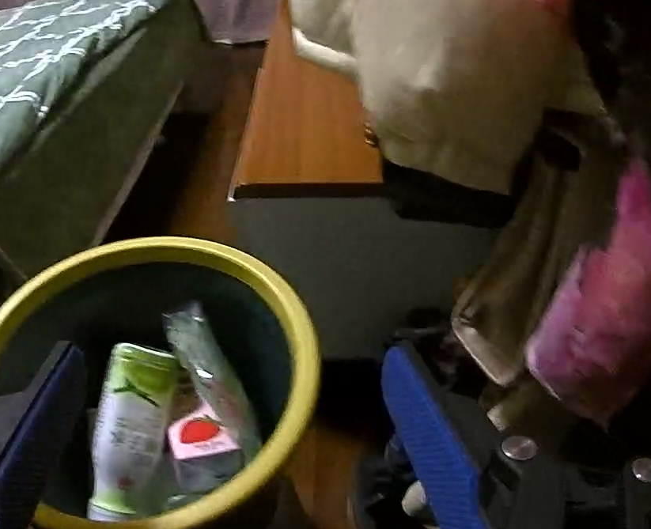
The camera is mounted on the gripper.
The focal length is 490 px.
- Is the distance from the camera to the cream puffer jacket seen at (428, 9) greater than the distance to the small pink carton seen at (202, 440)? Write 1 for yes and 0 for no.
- 0
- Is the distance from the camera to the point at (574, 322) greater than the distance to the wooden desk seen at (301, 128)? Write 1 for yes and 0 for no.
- 0
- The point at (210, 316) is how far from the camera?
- 37 cm.
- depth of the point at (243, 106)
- 217 cm.
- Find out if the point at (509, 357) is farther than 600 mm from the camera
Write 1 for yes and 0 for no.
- 0
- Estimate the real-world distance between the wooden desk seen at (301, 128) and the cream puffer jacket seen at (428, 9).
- 54 cm.
